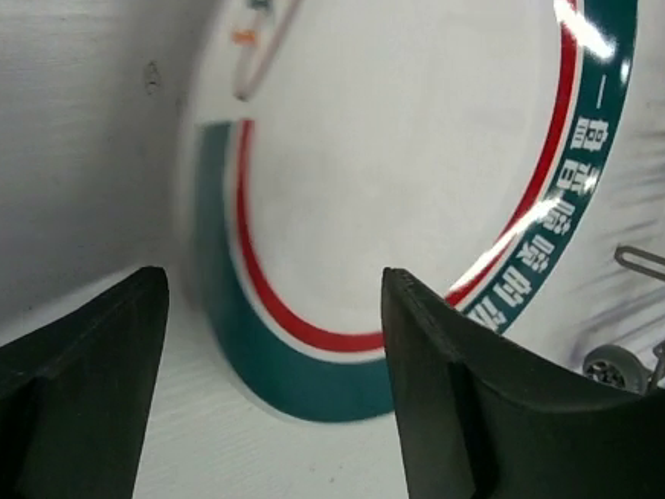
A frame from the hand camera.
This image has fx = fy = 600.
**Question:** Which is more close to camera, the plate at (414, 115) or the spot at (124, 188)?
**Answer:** the spot at (124, 188)

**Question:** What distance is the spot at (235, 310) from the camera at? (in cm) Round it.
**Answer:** 17 cm

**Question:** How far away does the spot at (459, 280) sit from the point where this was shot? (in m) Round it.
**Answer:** 0.24 m

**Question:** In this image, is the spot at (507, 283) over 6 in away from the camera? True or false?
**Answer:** true

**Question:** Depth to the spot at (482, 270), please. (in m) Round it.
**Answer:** 0.25 m

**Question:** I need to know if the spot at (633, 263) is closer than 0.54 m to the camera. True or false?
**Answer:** true

